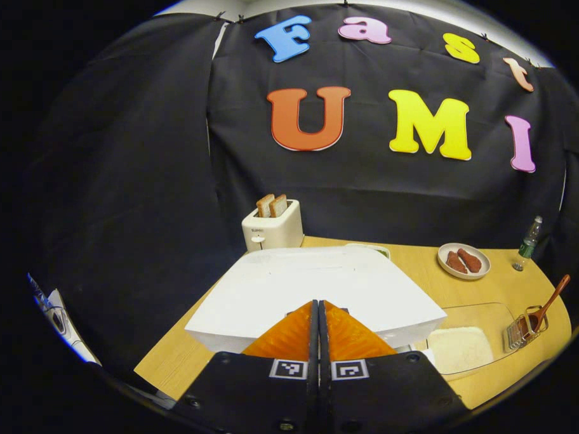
the point at <442, 181> depth (from camera) = 60 centimeters.
sensor-to-point at <193, 91> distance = 62 centimeters.
real distance the point at <397, 86> to the point at <497, 219> = 80 centimeters.
Distance (the point at <313, 178>, the point at <386, 136>) = 33 centimeters.
